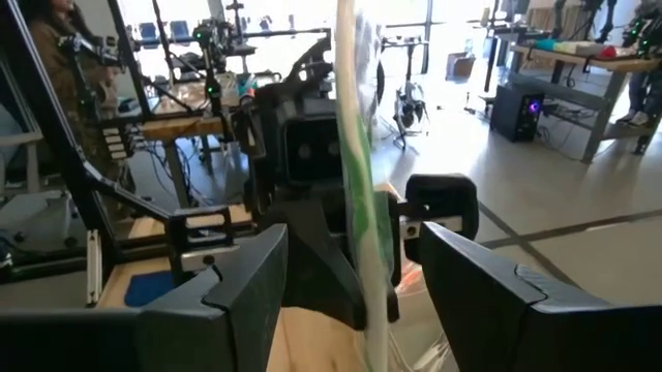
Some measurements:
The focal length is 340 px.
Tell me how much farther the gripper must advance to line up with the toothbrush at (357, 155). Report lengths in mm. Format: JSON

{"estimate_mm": 24}

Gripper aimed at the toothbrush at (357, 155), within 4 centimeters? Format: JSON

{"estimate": true}

